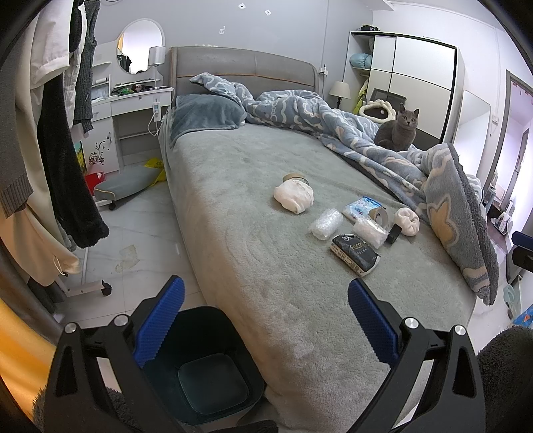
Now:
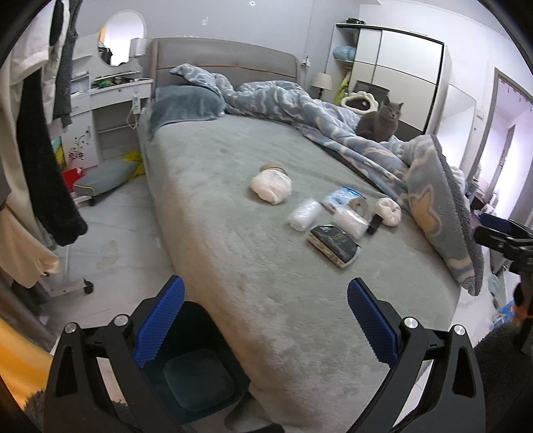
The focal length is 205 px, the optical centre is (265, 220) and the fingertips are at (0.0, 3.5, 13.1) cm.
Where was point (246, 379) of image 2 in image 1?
[262, 384]
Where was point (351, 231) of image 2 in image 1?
[371, 241]
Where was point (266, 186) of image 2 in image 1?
[289, 196]
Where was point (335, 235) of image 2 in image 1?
[356, 244]
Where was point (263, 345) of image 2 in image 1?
[284, 350]
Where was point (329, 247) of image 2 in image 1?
[350, 256]
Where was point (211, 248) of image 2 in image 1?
[234, 255]
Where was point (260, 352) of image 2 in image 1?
[279, 357]
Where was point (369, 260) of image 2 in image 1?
[388, 269]
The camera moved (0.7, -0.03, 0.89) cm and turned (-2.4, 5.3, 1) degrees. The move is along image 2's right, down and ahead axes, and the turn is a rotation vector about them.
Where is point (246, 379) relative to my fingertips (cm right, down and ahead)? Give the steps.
Same point in image 1: (262, 384)
Lens distortion: too large to triangulate
Depth ≈ 24.4 cm
Right of the camera ≈ -2.9 cm
Down from the camera ≈ 24.4 cm
From the fingertips = (right, down, depth) - fingertips = (-2.9, 24.4, 24.4) - (0.0, 3.5, 13.1) = (-2.9, 20.9, 11.3) cm
Between the fingers? no
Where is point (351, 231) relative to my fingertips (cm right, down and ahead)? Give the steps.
Same point in image 1: (371, 241)
Lens distortion: too large to triangulate
Depth ≈ 32.0 cm
Right of the camera ≈ 14.3 cm
Down from the camera ≈ 1.9 cm
From the fingertips = (right, down, depth) - fingertips = (14.3, 1.9, 32.0) - (0.0, 3.5, 13.1) = (14.3, -1.6, 18.9) cm
Between the fingers? no
